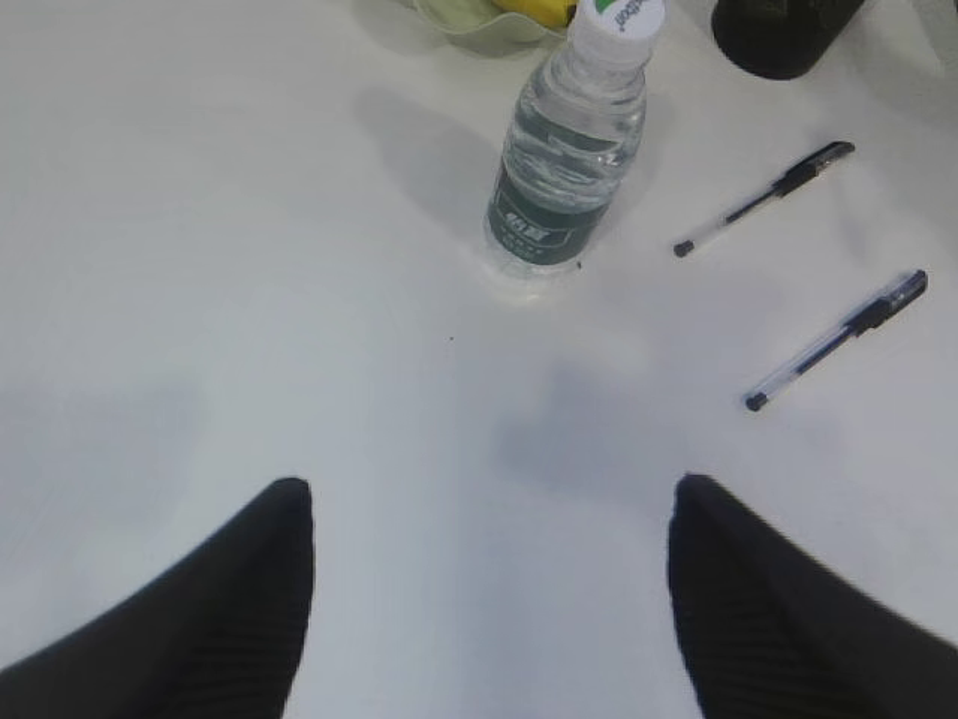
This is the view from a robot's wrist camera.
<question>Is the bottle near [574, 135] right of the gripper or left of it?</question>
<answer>right</answer>
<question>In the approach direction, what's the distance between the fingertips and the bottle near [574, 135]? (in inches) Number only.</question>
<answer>8.5</answer>
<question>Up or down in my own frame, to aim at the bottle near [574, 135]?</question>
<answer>up</answer>
